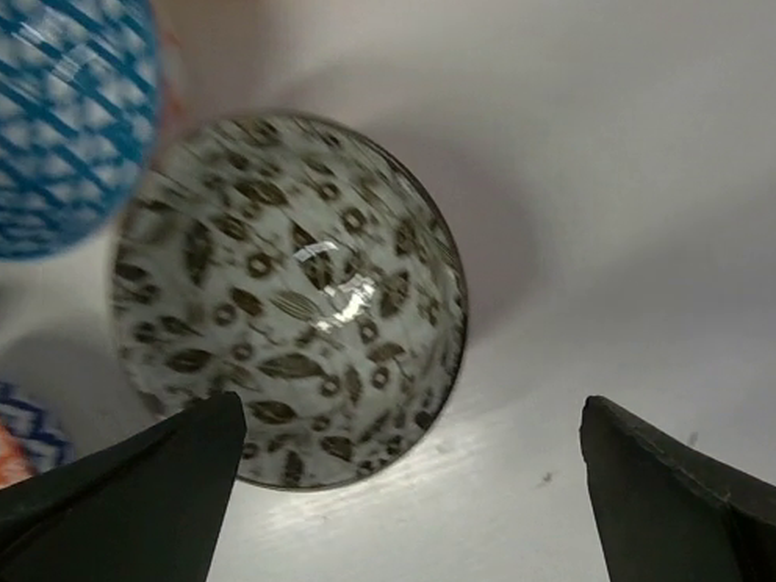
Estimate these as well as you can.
Q: The blue patterned bowl at pixel [25, 102] right or left of gripper?
A: left
Q: If we drive the gripper forward 6cm, do the fingertips stop short of the point where they'd be even with the blue patterned bowl at pixel [25, 102]?
A: Yes.
Q: Does the gripper move away from the grey patterned bowl at pixel [293, 298] when it travels right?
A: Yes.
Q: In image coordinates, must the grey patterned bowl at pixel [293, 298] move up or down to reach the blue patterned bowl at pixel [25, 102]?
A: up
